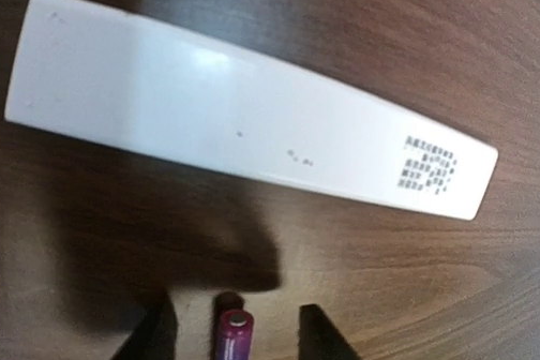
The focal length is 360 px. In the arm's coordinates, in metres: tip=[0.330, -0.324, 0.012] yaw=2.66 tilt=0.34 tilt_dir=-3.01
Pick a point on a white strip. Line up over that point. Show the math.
White strip: at (106, 75)
Going straight down, the gripper lands at: (236, 319)
Offset right in the picture: about -0.028 m
Offset up in the picture: about 0.067 m
Picture right, in the arm's axes = (cos(yaw), sin(yaw)) = (cos(2.66), sin(2.66)) = (-0.886, 0.463)
Picture up, in the arm's axes = (-sin(yaw), cos(yaw)) = (-0.463, -0.886)
Move = offset right * picture right + offset up * picture up = -0.028 * (-0.886, 0.463) + 0.067 * (-0.463, -0.886) = (-0.006, -0.072) m
Target = tip + move = (0.330, -0.324) + (-0.006, -0.072) = (0.324, -0.396) m
Distance to move = sqrt((-0.006)^2 + (-0.072)^2) = 0.072 m
Lined up before moving (within 0.02 m)? 0.072 >= 0.02, so no
